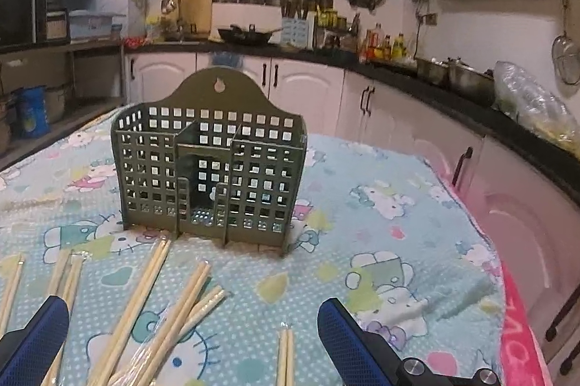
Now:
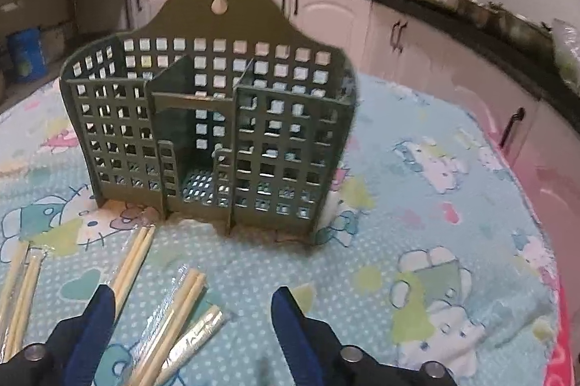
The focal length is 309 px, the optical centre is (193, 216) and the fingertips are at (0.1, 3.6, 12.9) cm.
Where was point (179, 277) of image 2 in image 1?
[191, 270]
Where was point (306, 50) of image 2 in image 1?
[277, 118]
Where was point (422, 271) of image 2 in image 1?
[369, 266]
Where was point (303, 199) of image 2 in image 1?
[276, 217]
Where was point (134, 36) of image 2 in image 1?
[157, 105]
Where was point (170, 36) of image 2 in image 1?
[183, 107]
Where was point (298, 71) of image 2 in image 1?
[271, 132]
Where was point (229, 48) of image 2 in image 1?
[225, 116]
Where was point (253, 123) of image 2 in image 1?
[242, 165]
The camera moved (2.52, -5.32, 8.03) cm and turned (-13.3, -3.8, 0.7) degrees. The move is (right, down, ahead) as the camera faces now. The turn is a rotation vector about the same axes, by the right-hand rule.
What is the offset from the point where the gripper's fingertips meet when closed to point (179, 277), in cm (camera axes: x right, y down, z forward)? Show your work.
Same point in image 1: (191, 270)
Lens distortion: small
With the camera's turn undone = (191, 270) rotated by (13.3, 3.8, -0.7) degrees = (212, 198)
Disparity in y = 198 - 277 = -79 px
Pixels from centre = 198 - 216 = -18 px
Depth = (focal length * move down - pixels from centre * move ahead) / disparity = (309 * (-5.32) - (-18) * 8.03) / (-79) = (-1643.88 - (-144.54)) / (-79) = -1499.34 / (-79) = 19.0 cm
Right of the camera = (x - centre x) * depth / focal length = (179 - 193) * 19.0 / 309 = -0.9 cm
Down from the camera = (y - centre y) * depth / focal length = (277 - 216) * 19.0 / 309 = 3.8 cm
From the fingertips = (right, down, depth) - fingertips = (-0.9, 3.8, 19.0) - (0.1, 3.6, 12.9) = (-1.0, 0.2, 6.1) cm
Between the fingers? no
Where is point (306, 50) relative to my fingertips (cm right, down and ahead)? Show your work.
Same point in image 1: (277, 118)
Lens distortion: too large to triangulate
Estimated depth ≈ 18.3 cm
Right of the camera ≈ 7.9 cm
Down from the camera ≈ -11.6 cm
From the fingertips = (right, down, depth) - fingertips = (7.9, -11.6, 18.3) - (0.1, 3.6, 12.9) = (7.8, -15.2, 5.4) cm
Between the fingers? no
